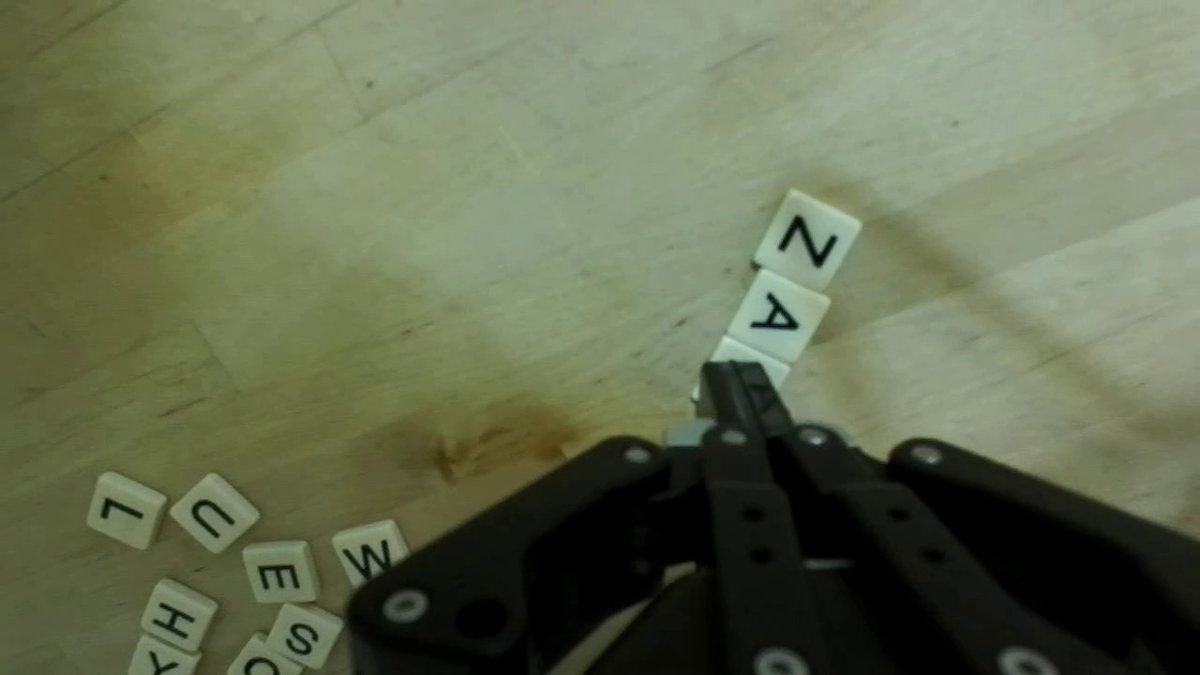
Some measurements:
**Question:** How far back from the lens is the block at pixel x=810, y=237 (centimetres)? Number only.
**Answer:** 16

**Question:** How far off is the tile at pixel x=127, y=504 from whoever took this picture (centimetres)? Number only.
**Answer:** 20

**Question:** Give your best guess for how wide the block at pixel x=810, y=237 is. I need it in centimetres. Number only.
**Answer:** 2

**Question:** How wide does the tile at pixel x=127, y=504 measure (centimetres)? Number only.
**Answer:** 2

